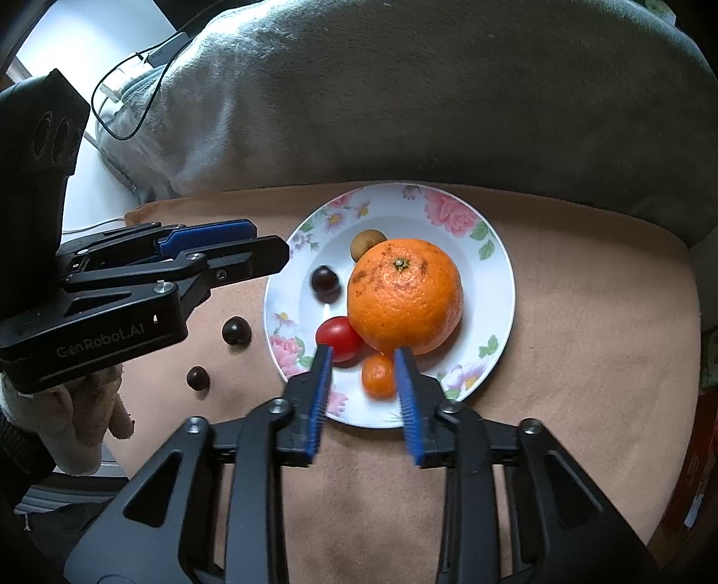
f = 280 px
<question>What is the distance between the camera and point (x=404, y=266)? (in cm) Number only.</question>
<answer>14.5</answer>
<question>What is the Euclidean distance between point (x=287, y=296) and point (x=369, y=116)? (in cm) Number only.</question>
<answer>14.5</answer>
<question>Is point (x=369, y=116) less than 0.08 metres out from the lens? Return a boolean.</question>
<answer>False</answer>
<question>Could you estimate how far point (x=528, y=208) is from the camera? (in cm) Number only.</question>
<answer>17.9</answer>
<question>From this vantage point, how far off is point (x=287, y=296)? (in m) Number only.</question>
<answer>0.208</answer>
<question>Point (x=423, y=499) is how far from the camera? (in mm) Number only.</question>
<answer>141</answer>
